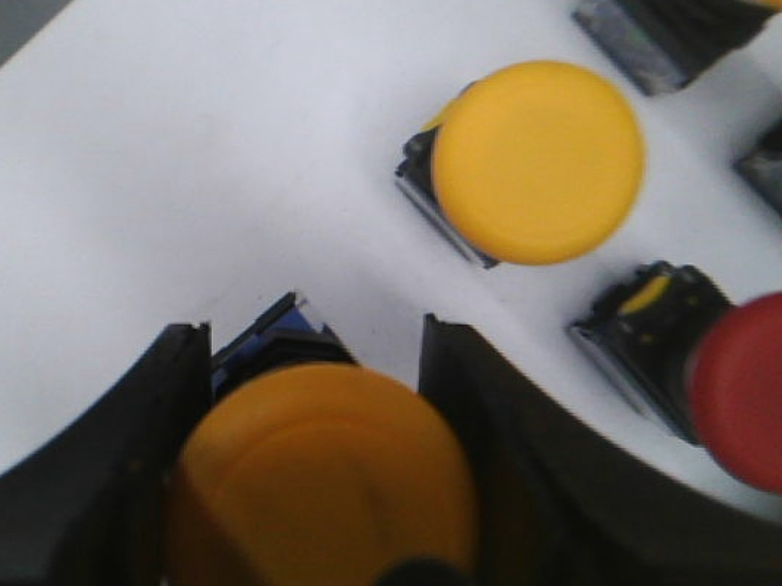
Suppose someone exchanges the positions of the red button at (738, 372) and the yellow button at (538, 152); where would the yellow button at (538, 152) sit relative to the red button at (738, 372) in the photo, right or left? Right
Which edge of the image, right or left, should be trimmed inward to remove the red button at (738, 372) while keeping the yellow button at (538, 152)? Right
